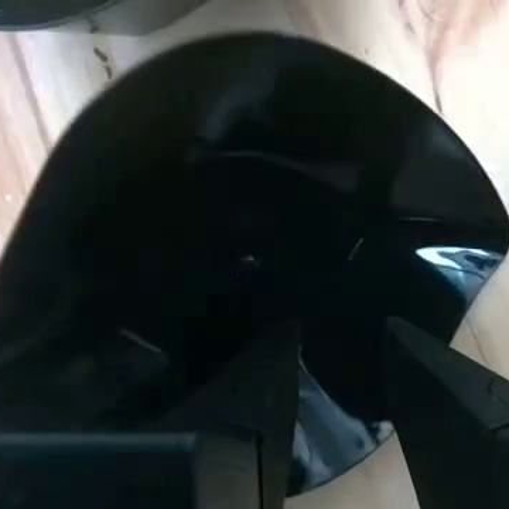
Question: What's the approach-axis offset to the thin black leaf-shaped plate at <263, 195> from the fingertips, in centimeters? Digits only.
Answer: 1.5

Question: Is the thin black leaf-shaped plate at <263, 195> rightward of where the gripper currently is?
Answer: No.

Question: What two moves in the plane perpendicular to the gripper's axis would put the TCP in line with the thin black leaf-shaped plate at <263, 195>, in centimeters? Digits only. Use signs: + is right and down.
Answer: (-1.9, -3.0)

